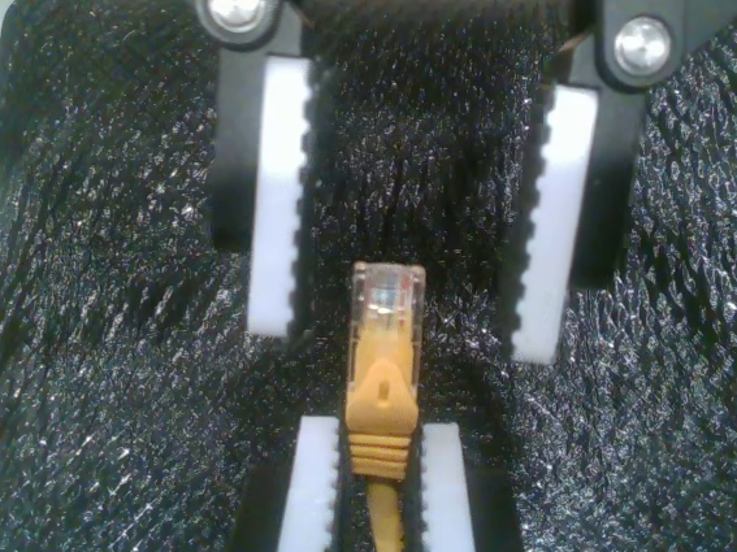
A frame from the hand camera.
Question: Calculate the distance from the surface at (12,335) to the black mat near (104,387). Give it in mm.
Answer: My estimate is 54 mm.

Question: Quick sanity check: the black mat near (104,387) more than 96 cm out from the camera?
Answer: No

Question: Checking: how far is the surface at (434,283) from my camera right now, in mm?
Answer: 384 mm from the camera.

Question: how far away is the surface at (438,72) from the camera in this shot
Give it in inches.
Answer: Close to 15.6 in.

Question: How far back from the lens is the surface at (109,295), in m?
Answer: The surface at (109,295) sits about 0.395 m away.

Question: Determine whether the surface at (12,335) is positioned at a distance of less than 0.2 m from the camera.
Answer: No

